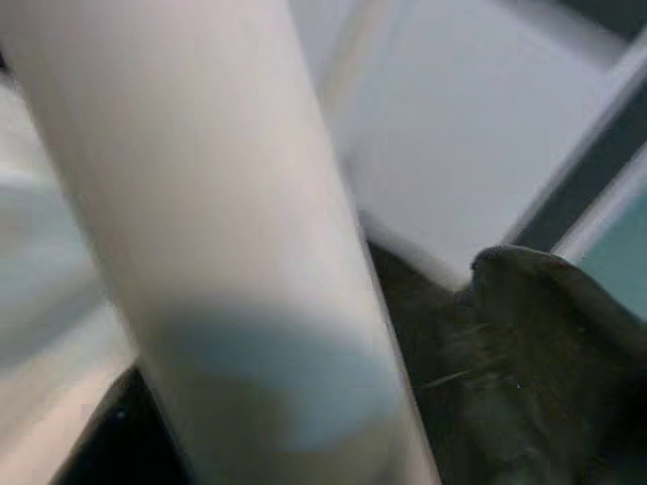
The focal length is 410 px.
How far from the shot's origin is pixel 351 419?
0.197 feet

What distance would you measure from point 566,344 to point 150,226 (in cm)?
6.7

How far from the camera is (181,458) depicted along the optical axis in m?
0.061

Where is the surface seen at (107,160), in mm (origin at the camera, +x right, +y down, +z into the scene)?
(-30, -11, 56)

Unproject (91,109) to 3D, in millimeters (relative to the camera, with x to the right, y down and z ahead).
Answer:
(-32, -17, 55)

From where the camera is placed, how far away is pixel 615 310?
0.065m

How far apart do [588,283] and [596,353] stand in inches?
0.54

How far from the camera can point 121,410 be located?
59 millimetres

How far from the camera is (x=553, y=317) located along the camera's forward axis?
6.9 cm

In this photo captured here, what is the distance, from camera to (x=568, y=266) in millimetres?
74

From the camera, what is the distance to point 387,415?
6.6cm

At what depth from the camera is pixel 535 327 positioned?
2.85 inches

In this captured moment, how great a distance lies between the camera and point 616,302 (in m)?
0.068

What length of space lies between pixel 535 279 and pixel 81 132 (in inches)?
2.95

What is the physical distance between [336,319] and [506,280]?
3.8cm

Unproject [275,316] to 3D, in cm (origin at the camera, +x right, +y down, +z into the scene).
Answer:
(-0.7, 1.1, 5.7)

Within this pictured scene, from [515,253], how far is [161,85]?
0.231 feet

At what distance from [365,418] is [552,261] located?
0.045 meters
